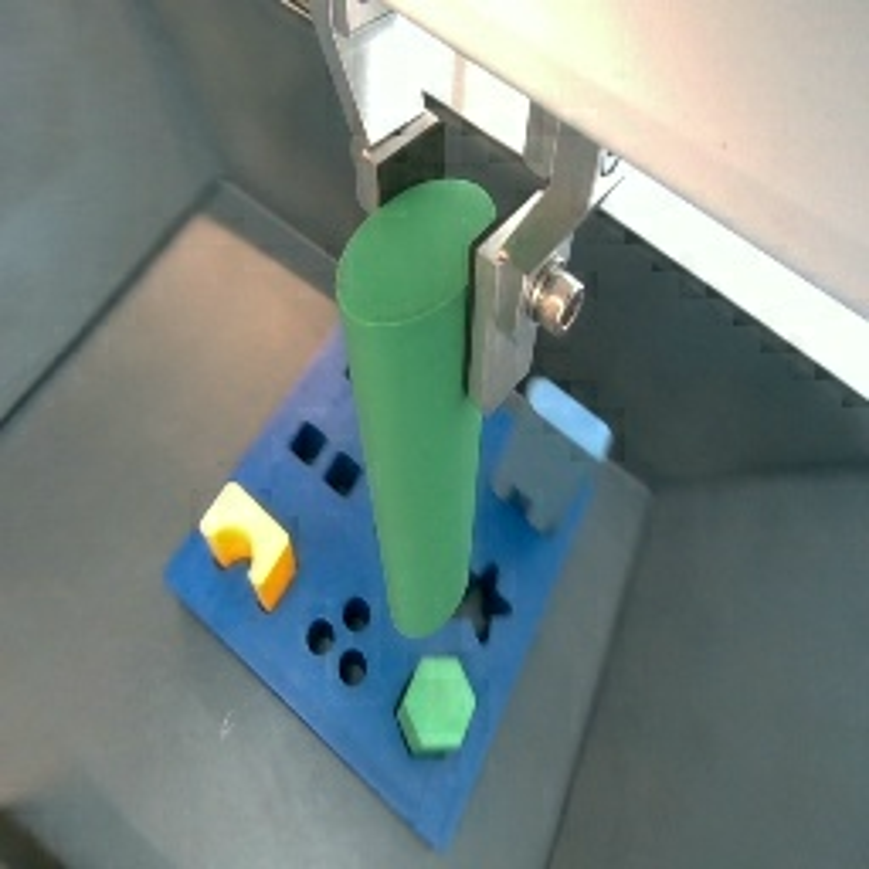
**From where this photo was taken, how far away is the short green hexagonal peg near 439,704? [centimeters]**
30 centimeters

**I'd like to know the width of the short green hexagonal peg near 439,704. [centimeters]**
4 centimeters

